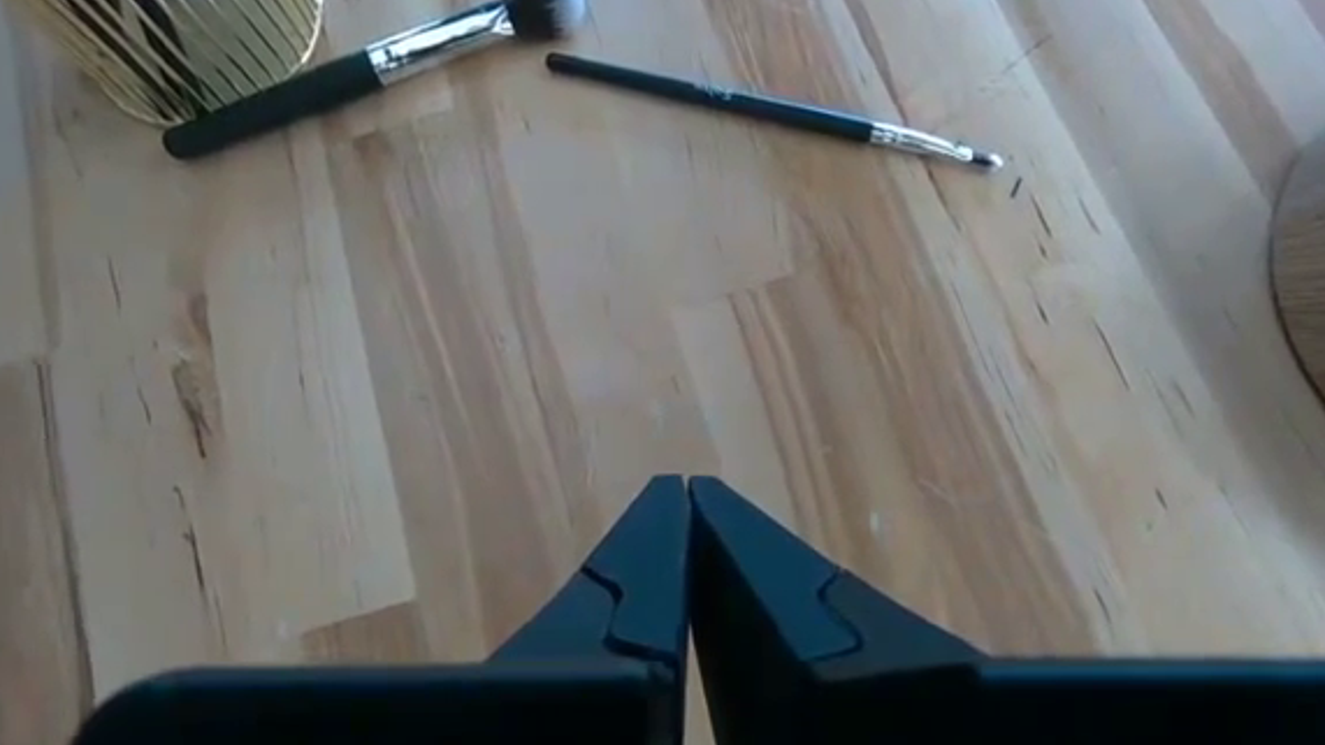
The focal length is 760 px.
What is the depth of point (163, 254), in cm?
23.1
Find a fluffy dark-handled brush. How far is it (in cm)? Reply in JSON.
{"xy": [534, 12], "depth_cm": 24.0}
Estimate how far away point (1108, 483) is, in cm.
19.9
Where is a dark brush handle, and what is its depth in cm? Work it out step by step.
Pixel: (339, 82)
Edge pixels: (168, 148), (371, 69)
Apparent size = sqrt((371 - 168)**2 + (148 - 69)**2) = 218 px
Real size ~ 6.8 cm
Distance = focal length * real size / apparent size = 760 * 6.8 / 218 = 23.7 cm
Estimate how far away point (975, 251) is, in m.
0.219
